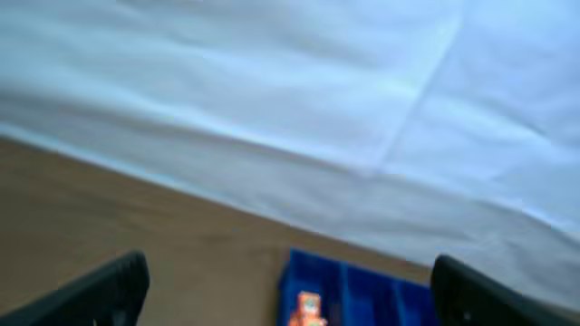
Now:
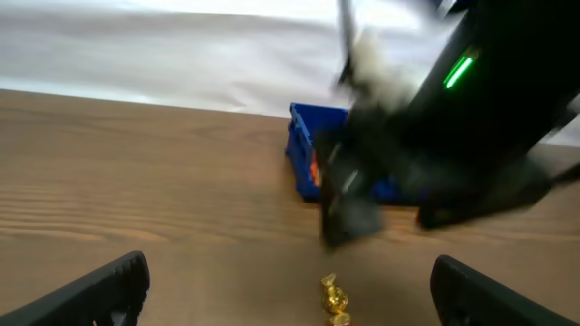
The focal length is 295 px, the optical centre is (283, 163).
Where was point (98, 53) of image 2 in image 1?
[132, 143]
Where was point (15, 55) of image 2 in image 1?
[67, 130]
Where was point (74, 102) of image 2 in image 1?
[105, 178]
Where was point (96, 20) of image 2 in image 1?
[135, 120]
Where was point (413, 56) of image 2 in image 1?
[432, 207]
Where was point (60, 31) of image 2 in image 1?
[104, 121]
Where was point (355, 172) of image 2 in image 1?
moved
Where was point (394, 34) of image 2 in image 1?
[416, 187]
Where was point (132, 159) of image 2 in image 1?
hidden
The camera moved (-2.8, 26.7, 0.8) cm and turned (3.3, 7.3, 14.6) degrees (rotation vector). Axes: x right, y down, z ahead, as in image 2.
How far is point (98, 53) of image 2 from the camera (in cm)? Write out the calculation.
Same point in image 1: (132, 143)
Lens distortion: small
Without the rotation = (132, 143) rotated by (-3.3, -7.3, -14.6) degrees = (83, 206)
Parallax in y = 206 − 53 = 153 px
Pixels from centre = 206 − 163 = 43 px
Depth = (focal length × move down − pixels from centre × move ahead) / parallax = (295 × 26.7 − 43 × 0.8) / 153 = (7876.5 − 34.4) / 153 = 7842.1 / 153 = 51.3 cm
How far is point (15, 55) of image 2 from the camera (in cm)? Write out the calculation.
Same point in image 1: (67, 130)
Lens distortion: small
Without the rotation = (67, 130) rotated by (-3.3, -7.3, -14.6) degrees = (4, 211)
Parallax in y = 211 − 55 = 156 px
Pixels from centre = 211 − 163 = 48 px
Depth = (focal length × move down − pixels from centre × move ahead) / parallax = (295 × 26.7 − 48 × 0.8) / 156 = (7876.5 − 38.4) / 156 = 7838.1 / 156 = 50.2 cm
